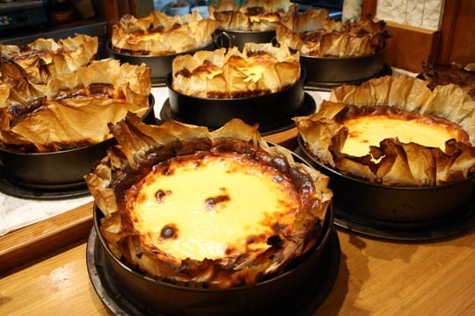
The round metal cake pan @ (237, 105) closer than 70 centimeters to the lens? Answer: No
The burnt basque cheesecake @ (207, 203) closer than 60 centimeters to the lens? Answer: No
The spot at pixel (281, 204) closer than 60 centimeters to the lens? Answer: No
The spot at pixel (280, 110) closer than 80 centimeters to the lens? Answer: No
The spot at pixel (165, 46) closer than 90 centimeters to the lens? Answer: No
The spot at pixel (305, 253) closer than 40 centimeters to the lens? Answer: No
